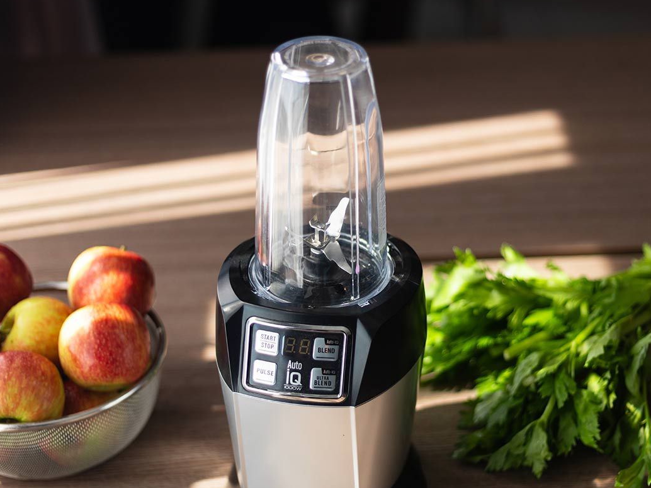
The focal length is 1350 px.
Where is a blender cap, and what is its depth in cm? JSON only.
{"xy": [320, 178], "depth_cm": 98.0}
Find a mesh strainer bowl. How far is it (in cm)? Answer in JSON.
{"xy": [52, 434], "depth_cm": 101.2}
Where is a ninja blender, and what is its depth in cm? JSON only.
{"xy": [321, 323], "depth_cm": 92.2}
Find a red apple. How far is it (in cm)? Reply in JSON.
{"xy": [17, 389], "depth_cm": 98.9}
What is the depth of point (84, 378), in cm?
102.3
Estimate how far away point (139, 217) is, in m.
1.399
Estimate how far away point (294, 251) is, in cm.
97.8
